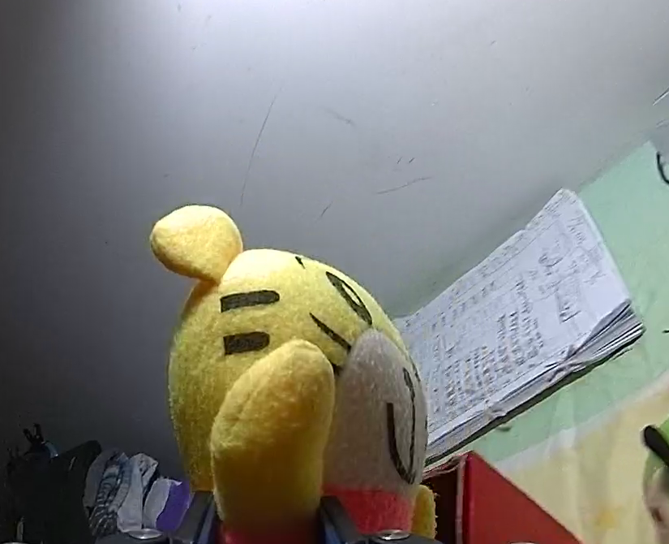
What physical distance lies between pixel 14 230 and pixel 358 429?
77.3 cm

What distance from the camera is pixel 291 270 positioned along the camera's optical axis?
15.5cm

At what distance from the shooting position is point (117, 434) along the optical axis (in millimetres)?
1024

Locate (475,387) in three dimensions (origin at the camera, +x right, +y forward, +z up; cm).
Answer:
(12.3, 50.6, -9.7)

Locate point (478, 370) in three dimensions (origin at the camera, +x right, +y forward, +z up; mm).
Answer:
(127, 516, -84)

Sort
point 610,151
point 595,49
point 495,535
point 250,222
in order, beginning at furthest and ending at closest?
1. point 250,222
2. point 610,151
3. point 595,49
4. point 495,535

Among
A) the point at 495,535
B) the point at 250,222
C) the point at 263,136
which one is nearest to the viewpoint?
the point at 495,535

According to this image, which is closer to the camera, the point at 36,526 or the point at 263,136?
the point at 263,136

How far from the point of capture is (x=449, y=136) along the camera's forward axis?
595mm

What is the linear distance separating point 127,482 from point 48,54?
63.1 centimetres

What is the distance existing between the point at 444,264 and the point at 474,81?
8.62 inches

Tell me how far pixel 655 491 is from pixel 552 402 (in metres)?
0.20

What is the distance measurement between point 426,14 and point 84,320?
646 millimetres

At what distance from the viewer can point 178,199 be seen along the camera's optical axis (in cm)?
69.4

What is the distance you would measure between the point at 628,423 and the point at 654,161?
279 mm

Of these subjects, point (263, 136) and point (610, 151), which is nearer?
point (610, 151)

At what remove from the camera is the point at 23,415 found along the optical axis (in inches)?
41.18

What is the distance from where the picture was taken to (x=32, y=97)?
633mm

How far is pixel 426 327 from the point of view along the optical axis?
2.140 feet

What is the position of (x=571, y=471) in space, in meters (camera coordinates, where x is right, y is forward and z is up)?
(0.170, 0.386, -0.133)

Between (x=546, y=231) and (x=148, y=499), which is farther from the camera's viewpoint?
(x=148, y=499)

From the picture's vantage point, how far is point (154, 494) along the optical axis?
2.664 ft

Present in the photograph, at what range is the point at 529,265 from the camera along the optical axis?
57.1cm
